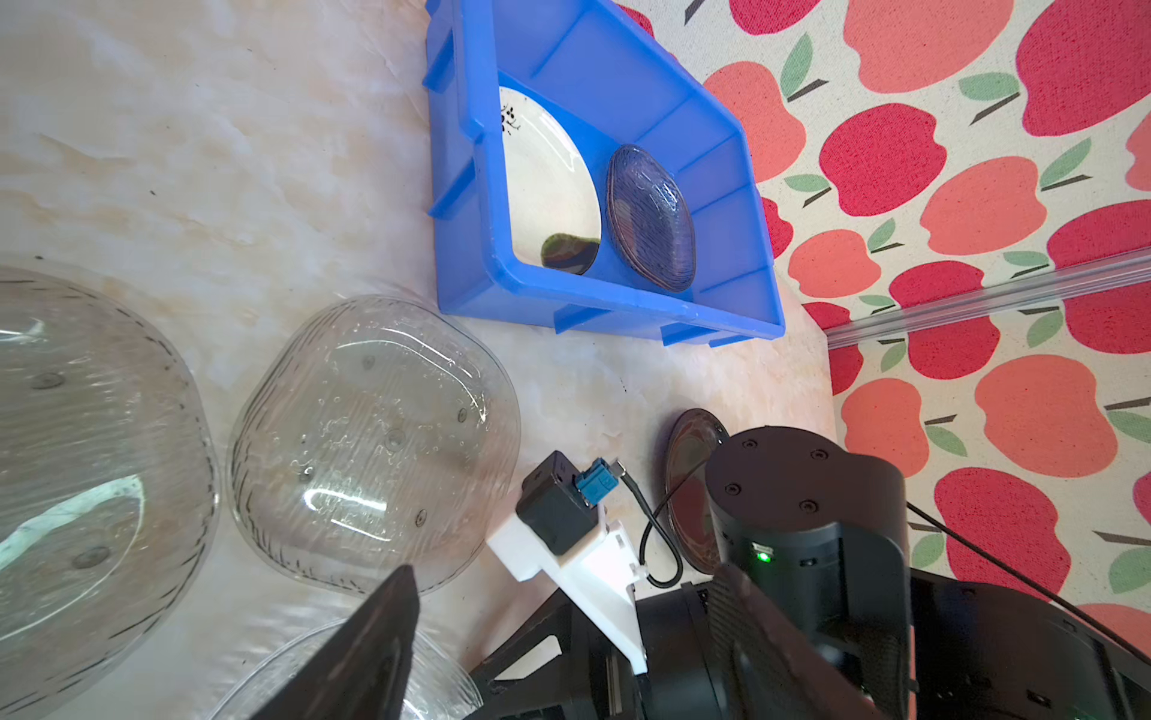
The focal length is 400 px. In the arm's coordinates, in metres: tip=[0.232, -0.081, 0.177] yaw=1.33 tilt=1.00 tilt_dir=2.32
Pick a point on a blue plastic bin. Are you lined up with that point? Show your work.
Blue plastic bin: at (569, 51)
Spot straight below the gripper: (359, 536)
Offset right in the picture ~ 0.103 m
Offset up in the picture ~ 0.357 m
Picture right, in the arm's axes = (cos(yaw), sin(yaw)) = (cos(1.33), sin(1.33)) = (0.238, 0.971)
Picture up, in the arm's axes = (-sin(yaw), cos(yaw)) = (-0.971, 0.238)
Move = offset right * picture right + offset up * picture up = 0.103 * (0.238, 0.971) + 0.357 * (-0.971, 0.238) = (-0.322, 0.185) m
New position = tip + move = (0.232, -0.081) + (-0.322, 0.185) = (-0.090, 0.104) m
Length of the move = sqrt((-0.322)**2 + 0.185**2) = 0.371 m
Lined up (within 0.02 m)? 0.371 >= 0.02, so no
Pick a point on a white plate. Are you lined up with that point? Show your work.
White plate: at (553, 203)
Spot straight below the gripper: (359, 536)
Offset right in the picture ~ 0.122 m
Offset up in the picture ~ 0.247 m
Picture right, in the arm's axes = (cos(yaw), sin(yaw)) = (cos(1.33), sin(1.33)) = (0.238, 0.971)
Picture up, in the arm's axes = (-sin(yaw), cos(yaw)) = (-0.971, 0.238)
Move = offset right * picture right + offset up * picture up = 0.122 * (0.238, 0.971) + 0.247 * (-0.971, 0.238) = (-0.211, 0.177) m
New position = tip + move = (0.232, -0.081) + (-0.211, 0.177) = (0.021, 0.096) m
Length of the move = sqrt((-0.211)**2 + 0.177**2) = 0.275 m
Lined up (within 0.02 m)? 0.275 >= 0.02, so no
